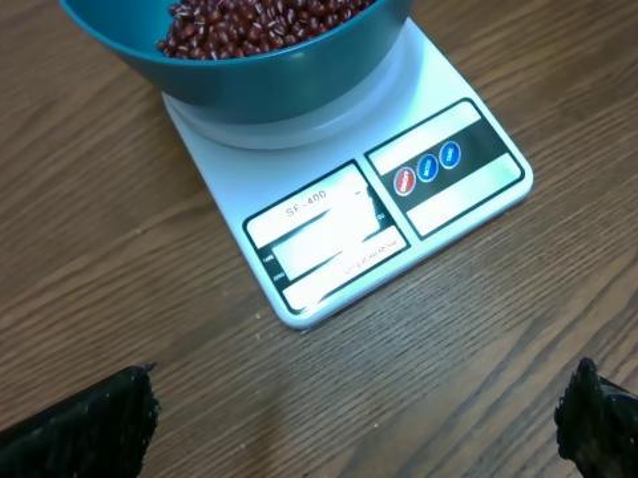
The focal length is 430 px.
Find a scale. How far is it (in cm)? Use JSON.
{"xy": [354, 185], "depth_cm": 22.6}
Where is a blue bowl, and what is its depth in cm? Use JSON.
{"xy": [265, 88], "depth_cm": 17.2}
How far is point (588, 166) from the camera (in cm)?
24.3
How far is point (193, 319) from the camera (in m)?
0.225
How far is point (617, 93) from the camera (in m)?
0.258
